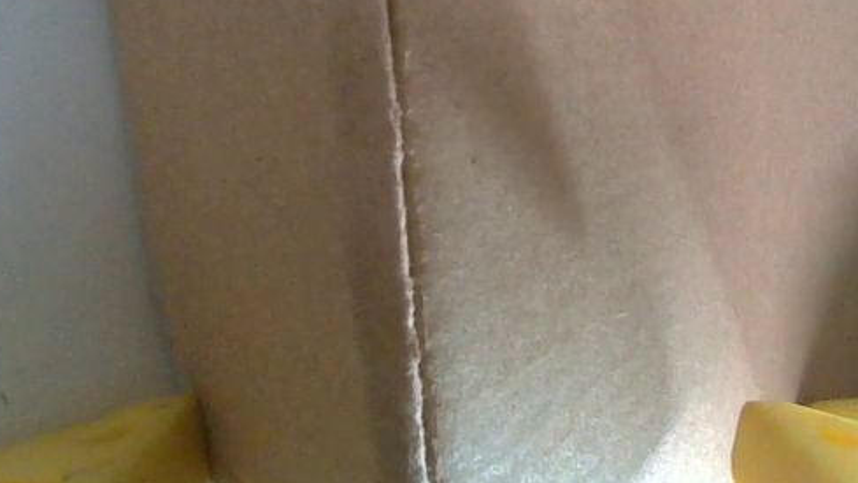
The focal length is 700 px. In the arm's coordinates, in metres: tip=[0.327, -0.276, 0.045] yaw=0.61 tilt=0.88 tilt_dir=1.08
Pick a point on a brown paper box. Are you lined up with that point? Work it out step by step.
Brown paper box: at (506, 46)
Going straight down, the gripper lands at: (472, 434)
Error right in the image ≈ -0.016 m (measured in the arm's xy plane; from this camera angle, the point appears right of the landing spot)
Error up in the image ≈ 0.050 m
Image right, in the arm's axes = (cos(yaw), sin(yaw)) = (cos(0.61), sin(0.61)) = (0.820, 0.573)
Image up, in the arm's axes = (-sin(yaw), cos(yaw)) = (-0.573, 0.820)
Move = error right × image right + error up × image up = -0.016 × (0.820, 0.573) + 0.050 × (-0.573, 0.820) = (-0.042, 0.032) m
Goal = tip + move = (0.327, -0.276) + (-0.042, 0.032) = (0.285, -0.244) m
Distance to move = √((-0.042)² + 0.032²) = 0.053 m
Lined up (within 0.02 m)? 0.053 ≥ 0.02, so no
